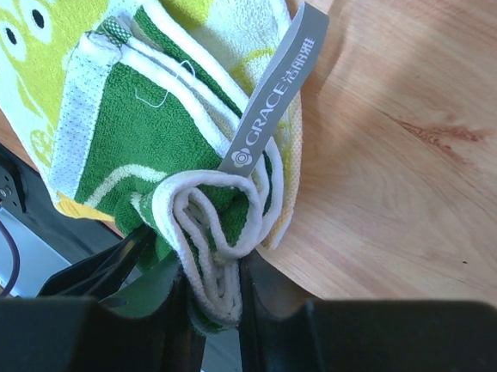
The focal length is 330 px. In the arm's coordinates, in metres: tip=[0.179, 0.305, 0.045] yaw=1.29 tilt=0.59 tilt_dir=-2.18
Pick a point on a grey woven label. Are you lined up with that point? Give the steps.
Grey woven label: at (278, 84)
Where the gripper would land: (248, 201)
Error right in the image: about 0.015 m
Error up in the image: about 0.069 m
Image right, in the arm's axes = (cos(yaw), sin(yaw)) = (cos(1.29), sin(1.29)) = (0.277, 0.961)
Image up, in the arm's axes = (-sin(yaw), cos(yaw)) = (-0.961, 0.277)
Move = error right * image right + error up * image up = 0.015 * (0.277, 0.961) + 0.069 * (-0.961, 0.277) = (-0.062, 0.034) m
Target = tip + move = (0.179, 0.305) + (-0.062, 0.034) = (0.117, 0.339) m
Distance to move = sqrt((-0.062)^2 + 0.034^2) = 0.071 m
Lined up (within 0.02 m)? 0.071 >= 0.02, so no
